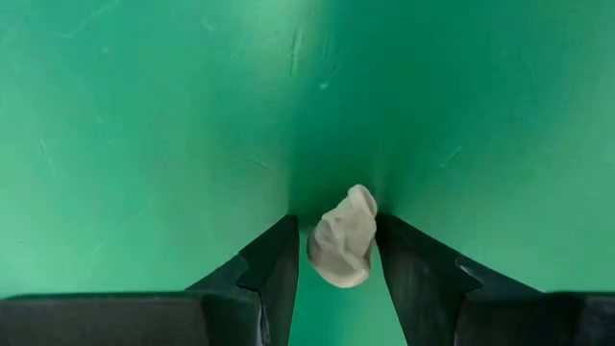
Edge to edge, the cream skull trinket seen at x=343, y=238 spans 2.0 centimetres.
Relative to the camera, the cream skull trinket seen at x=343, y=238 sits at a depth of 9.7 centimetres.
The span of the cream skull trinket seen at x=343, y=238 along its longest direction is 3.2 centimetres.
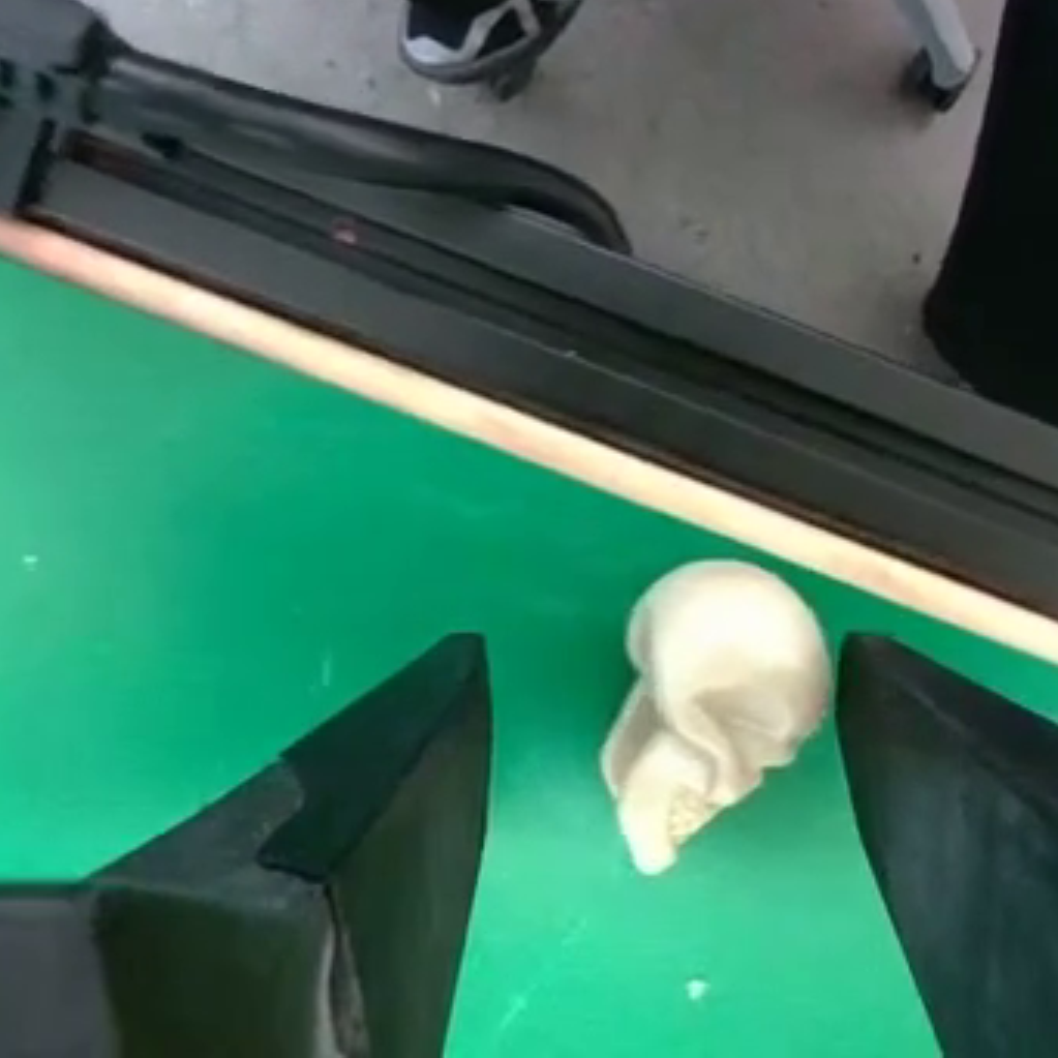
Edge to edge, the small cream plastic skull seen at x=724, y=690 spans 2.7 centimetres.
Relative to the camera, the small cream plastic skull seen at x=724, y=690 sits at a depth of 9.8 centimetres.
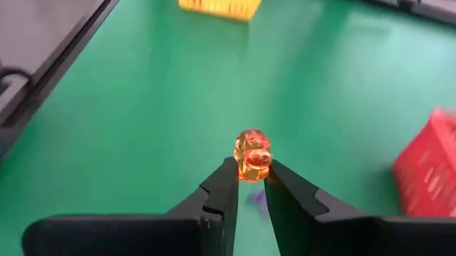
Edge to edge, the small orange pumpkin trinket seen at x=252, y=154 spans 1.6 centimetres.
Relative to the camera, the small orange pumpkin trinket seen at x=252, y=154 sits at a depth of 9.8 centimetres.
